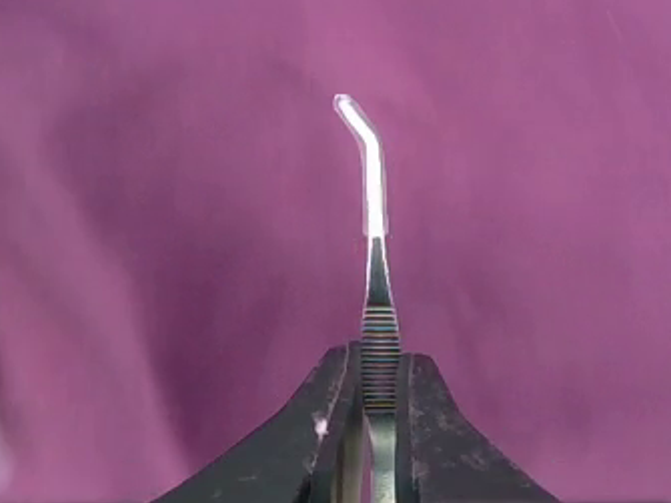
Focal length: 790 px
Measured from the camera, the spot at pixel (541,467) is 17.0 centimeters away.
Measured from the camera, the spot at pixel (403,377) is 12.7 centimeters away.
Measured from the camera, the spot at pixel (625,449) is 16.7 centimeters away.
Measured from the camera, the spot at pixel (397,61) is 15.3 centimeters away.
